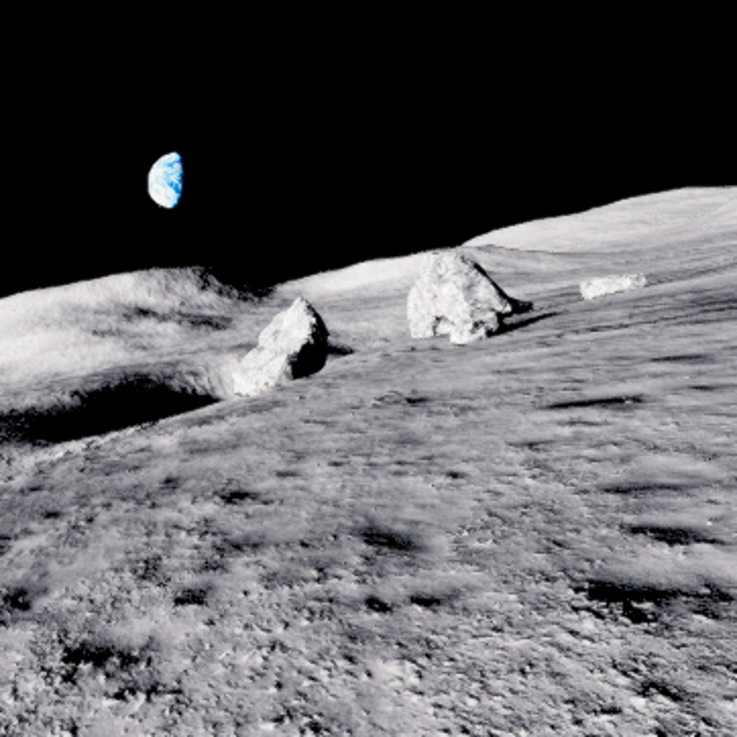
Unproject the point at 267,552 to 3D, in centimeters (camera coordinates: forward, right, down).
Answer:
(703, -109, 185)

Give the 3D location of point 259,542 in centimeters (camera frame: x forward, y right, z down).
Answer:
(739, -124, 184)

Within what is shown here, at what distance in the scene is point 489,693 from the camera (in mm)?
4288

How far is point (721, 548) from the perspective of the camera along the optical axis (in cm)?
547

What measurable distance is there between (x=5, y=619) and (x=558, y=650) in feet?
17.4

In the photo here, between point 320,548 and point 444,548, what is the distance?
4.22ft

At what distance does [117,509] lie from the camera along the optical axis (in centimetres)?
1022

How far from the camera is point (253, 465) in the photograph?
1156 centimetres

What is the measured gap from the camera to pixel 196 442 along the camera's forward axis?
15.8m

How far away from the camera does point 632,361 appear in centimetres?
1351

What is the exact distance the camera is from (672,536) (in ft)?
19.1

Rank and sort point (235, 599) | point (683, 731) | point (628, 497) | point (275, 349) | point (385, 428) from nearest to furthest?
point (683, 731) < point (235, 599) < point (628, 497) < point (385, 428) < point (275, 349)

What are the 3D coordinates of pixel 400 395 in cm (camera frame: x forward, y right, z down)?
(1580, 62, 56)

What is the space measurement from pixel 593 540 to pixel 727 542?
926 mm

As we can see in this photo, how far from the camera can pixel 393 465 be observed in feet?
31.1

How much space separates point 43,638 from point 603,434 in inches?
263

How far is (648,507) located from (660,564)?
1167 millimetres

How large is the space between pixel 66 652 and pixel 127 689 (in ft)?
3.60

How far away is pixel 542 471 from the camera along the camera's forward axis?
26.2 feet

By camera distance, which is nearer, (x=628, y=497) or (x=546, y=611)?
(x=546, y=611)

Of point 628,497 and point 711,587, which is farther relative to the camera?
point 628,497

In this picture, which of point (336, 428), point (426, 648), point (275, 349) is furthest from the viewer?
point (275, 349)

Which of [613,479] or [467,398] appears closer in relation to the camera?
[613,479]
